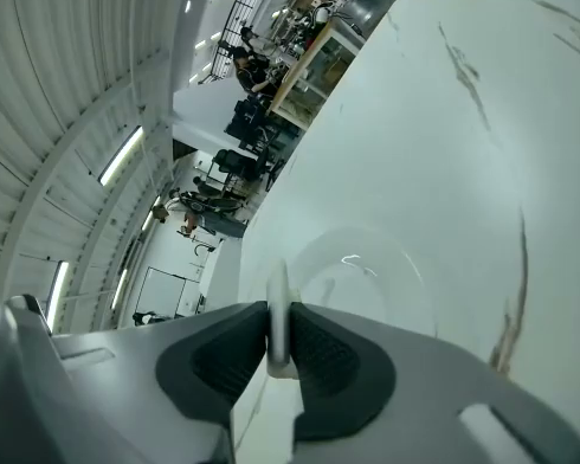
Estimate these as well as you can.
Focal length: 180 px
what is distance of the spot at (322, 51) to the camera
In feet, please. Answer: 6.4
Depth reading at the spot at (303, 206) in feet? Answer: 0.9
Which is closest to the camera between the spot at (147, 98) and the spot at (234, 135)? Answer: spot at (147, 98)
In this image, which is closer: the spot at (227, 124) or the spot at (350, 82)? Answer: spot at (350, 82)
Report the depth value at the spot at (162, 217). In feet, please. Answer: 6.8
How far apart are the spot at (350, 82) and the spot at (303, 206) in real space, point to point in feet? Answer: 0.8
